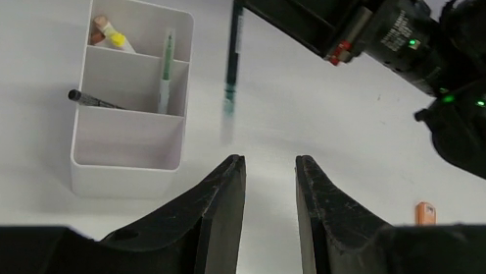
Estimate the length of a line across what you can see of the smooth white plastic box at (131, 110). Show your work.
Real size ≈ 19.3 cm
Opposite edges: (120, 198), (145, 3)
Size in the image = √((145 - 120)² + (198 - 3)²) = 197 px
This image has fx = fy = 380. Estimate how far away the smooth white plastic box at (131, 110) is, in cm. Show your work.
Distance from the camera = focal length × real size / size in the image = 380 × 19.3 / 197 = 37.2 cm
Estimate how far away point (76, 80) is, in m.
0.439
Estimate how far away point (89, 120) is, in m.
0.338
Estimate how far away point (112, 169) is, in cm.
33.2
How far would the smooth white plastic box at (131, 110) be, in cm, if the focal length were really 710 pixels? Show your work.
Distance from the camera = focal length × real size / size in the image = 710 × 19.3 / 197 = 69.6 cm
